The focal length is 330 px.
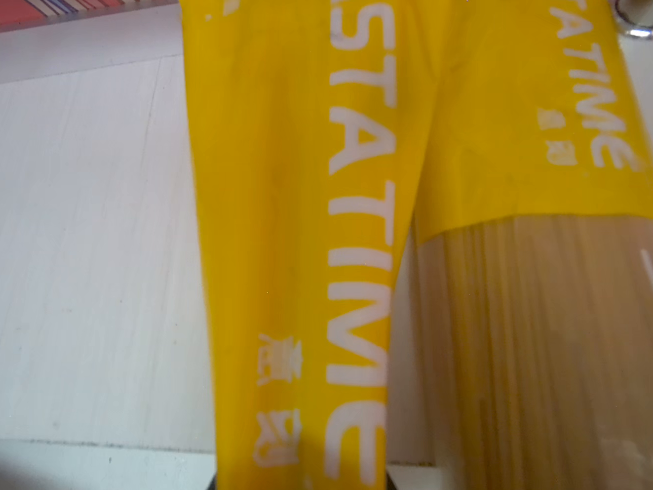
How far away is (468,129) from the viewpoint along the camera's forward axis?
13.1cm

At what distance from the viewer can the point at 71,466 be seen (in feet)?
0.59

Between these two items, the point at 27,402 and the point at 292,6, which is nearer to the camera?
the point at 292,6

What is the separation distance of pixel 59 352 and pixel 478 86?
207 mm

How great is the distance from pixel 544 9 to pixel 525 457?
0.15 metres

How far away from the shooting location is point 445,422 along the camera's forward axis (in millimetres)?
108

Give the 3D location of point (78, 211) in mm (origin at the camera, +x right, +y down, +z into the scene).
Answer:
(-132, -17, 165)

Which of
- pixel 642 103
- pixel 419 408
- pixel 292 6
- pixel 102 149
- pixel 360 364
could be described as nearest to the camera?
pixel 360 364

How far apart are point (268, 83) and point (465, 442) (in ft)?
0.36

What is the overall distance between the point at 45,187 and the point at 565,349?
0.795 feet

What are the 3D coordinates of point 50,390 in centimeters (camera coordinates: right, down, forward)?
(-12.4, 6.1, 13.4)

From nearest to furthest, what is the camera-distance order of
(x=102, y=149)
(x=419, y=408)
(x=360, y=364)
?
(x=360, y=364)
(x=419, y=408)
(x=102, y=149)

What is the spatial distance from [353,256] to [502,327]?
6.5cm

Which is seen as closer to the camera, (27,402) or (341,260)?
(341,260)

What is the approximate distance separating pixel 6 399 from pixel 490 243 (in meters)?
0.21

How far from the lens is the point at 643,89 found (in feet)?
0.52

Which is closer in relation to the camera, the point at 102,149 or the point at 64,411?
the point at 64,411

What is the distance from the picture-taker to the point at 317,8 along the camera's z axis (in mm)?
88

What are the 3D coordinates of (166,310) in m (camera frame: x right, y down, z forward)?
(-0.073, 0.028, 0.142)

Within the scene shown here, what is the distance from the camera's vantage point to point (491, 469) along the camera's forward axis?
0.10 m

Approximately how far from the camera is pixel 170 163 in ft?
0.56

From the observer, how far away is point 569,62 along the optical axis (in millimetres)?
134

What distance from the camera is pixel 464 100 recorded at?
5.35 inches
